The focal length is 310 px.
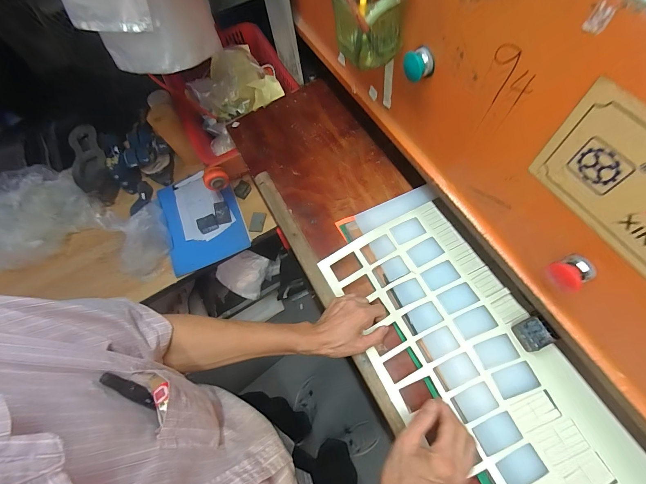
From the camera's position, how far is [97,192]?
3.030 feet

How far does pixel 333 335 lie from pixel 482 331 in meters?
0.235

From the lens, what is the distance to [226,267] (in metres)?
1.292

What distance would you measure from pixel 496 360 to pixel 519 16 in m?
0.436

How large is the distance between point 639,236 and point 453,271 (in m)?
0.273

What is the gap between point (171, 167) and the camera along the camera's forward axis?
1.002m

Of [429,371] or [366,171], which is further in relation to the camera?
[366,171]

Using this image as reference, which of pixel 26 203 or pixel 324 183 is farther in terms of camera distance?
pixel 26 203

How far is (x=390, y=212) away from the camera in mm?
607

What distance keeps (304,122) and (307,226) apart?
290 millimetres

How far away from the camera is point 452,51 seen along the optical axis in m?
0.373

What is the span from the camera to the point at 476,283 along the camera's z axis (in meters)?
0.525

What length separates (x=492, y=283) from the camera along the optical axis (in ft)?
1.710

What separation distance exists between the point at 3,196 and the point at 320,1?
103.8 centimetres

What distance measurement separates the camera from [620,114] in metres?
0.249

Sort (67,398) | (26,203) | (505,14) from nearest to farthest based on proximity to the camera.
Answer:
1. (67,398)
2. (505,14)
3. (26,203)

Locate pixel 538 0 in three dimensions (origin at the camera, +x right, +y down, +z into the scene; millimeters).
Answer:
(181, -203, 261)

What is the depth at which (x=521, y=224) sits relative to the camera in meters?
0.408

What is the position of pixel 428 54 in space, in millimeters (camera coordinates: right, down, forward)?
(139, -246, 408)

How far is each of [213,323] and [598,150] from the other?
48.6cm

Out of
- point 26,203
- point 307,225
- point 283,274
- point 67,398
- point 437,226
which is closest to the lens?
point 67,398

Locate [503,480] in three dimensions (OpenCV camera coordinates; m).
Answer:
(0.243, 0.322, 0.419)

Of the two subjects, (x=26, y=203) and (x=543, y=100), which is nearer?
(x=543, y=100)
